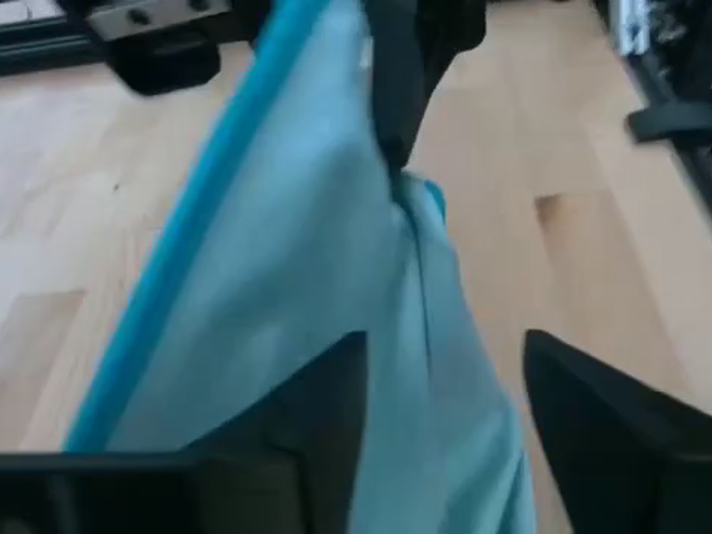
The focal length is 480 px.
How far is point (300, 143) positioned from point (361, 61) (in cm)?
2.5

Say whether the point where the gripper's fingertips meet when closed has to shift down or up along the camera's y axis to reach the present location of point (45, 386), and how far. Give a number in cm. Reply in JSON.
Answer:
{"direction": "down", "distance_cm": 4.6}

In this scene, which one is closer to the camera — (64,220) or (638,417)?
(638,417)

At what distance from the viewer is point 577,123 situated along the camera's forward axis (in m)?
0.317

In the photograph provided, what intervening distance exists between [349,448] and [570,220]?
23.5cm

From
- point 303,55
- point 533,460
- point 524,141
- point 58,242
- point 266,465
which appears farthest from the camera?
point 58,242

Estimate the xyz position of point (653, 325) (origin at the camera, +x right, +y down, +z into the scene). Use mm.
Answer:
(146, 29, 221)

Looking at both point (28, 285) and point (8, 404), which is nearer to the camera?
point (8, 404)

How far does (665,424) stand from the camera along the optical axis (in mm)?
59

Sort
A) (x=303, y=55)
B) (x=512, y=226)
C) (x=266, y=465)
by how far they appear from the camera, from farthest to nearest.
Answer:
(x=512, y=226) > (x=303, y=55) > (x=266, y=465)

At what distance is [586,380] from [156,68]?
18.1 centimetres

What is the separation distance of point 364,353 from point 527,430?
14.5 centimetres

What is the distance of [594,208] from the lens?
0.271 metres

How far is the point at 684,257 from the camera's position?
23.9 centimetres

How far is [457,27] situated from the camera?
152 mm

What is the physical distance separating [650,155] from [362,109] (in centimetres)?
25.4

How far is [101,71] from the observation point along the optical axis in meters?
0.497

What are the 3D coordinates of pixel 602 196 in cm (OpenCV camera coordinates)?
(14.9, -4.2, 27.5)

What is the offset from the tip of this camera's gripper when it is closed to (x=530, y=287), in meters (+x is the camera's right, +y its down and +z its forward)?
(0.072, -0.009, 0.142)

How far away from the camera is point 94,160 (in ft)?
1.329

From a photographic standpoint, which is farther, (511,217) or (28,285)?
(28,285)

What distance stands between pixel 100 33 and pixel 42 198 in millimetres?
273

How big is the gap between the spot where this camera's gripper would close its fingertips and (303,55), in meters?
0.078

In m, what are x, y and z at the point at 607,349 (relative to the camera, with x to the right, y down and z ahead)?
(0.121, 0.040, 0.220)

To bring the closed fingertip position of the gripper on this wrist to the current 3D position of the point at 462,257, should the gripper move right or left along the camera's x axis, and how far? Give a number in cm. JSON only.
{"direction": "right", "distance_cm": 4.0}

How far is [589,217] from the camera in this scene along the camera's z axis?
0.268m

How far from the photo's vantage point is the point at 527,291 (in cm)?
24.9
